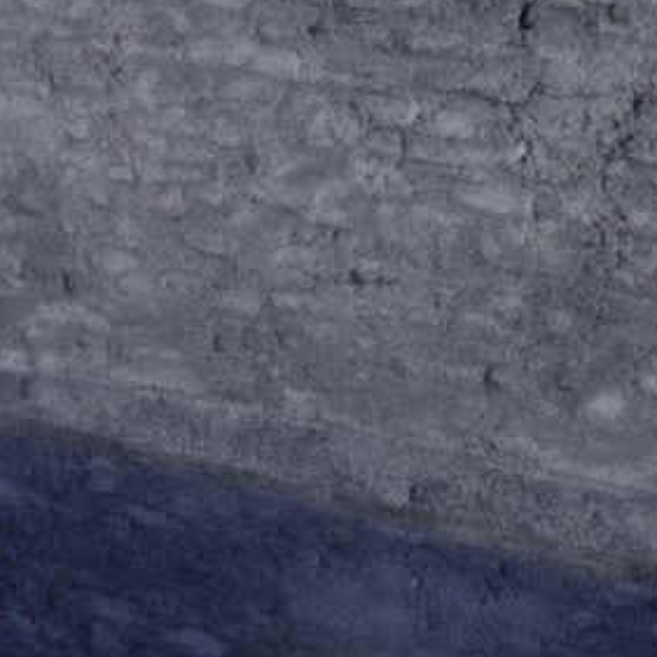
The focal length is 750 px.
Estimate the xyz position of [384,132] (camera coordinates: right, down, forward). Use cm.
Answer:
(16, -62, 241)

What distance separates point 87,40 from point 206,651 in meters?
2.54

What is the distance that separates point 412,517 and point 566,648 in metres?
0.72

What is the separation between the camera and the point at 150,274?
2.76m

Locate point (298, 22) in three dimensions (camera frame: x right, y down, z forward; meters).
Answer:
(-0.11, -0.95, 2.33)

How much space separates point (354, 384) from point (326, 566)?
2.40 ft

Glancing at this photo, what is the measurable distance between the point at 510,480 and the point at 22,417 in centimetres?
192

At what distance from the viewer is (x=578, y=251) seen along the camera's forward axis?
2.45 meters

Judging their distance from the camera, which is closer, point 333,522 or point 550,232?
point 550,232

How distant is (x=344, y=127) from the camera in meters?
2.43

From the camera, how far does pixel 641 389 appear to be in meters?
2.58

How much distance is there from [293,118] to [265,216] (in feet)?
1.14

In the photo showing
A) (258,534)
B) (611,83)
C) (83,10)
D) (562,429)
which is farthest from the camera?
(258,534)

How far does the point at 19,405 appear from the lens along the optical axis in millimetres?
2965

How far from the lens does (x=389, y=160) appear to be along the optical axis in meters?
2.44

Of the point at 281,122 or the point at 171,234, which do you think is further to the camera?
the point at 171,234

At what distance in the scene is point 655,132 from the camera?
2.28 meters

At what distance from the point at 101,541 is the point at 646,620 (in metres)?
2.07

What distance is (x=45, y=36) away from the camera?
8.16 feet

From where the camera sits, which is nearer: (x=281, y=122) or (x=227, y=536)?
(x=281, y=122)

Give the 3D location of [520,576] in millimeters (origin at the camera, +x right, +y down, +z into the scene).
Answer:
(643, 864, 2741)

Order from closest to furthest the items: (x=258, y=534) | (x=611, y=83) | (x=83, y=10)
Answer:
(x=611, y=83) → (x=83, y=10) → (x=258, y=534)

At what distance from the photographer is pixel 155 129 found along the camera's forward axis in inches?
100
